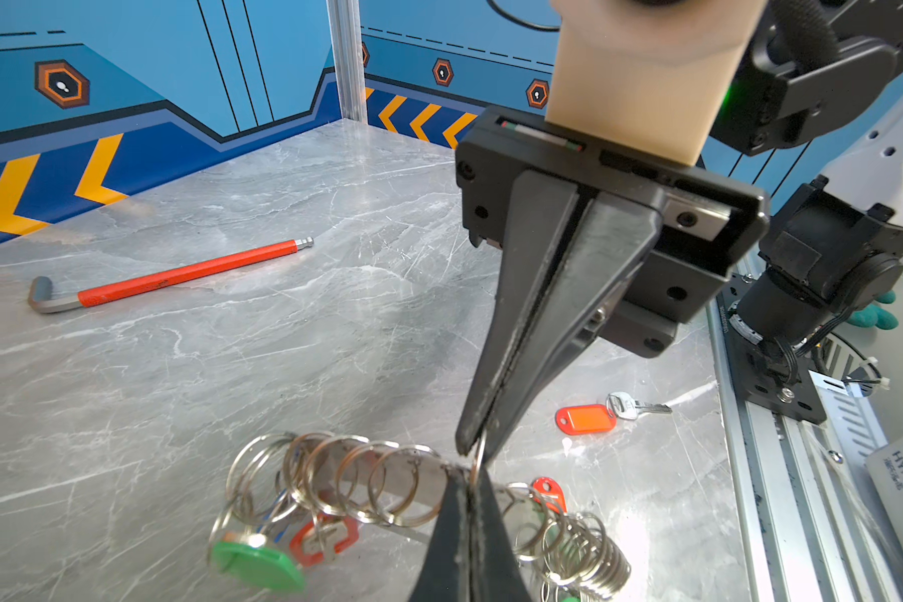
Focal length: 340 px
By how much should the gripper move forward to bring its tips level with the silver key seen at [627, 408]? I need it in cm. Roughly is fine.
It's 15 cm.
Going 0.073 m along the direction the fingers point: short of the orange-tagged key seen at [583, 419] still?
Yes.
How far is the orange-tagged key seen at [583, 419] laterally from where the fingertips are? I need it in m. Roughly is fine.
Close to 0.09 m to the right.
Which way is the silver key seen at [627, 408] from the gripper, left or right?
Hmm, right.
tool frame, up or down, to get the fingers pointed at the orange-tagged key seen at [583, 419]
Move the gripper down.
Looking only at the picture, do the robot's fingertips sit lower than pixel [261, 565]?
No.
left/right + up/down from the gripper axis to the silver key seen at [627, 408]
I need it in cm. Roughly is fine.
The gripper should go 14 cm to the right and 12 cm down.
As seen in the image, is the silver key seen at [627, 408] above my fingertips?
Yes.
